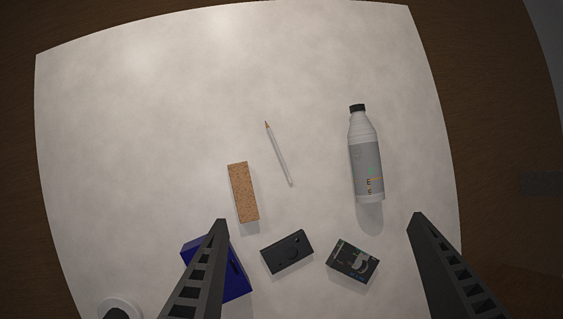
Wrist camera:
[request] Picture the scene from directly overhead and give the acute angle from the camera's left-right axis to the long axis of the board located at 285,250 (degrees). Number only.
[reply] 26
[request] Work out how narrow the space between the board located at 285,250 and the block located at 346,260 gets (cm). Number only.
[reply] 3.8
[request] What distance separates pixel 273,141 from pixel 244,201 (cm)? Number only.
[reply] 11.2
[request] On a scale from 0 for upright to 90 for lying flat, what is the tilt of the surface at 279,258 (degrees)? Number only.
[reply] 90
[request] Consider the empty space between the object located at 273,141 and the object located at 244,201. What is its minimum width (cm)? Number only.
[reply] 5.4
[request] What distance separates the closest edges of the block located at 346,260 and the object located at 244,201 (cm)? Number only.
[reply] 15.7
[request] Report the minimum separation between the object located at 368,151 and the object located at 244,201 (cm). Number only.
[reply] 17.8
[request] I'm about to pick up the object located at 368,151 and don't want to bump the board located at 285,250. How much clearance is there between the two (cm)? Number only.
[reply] 10.9
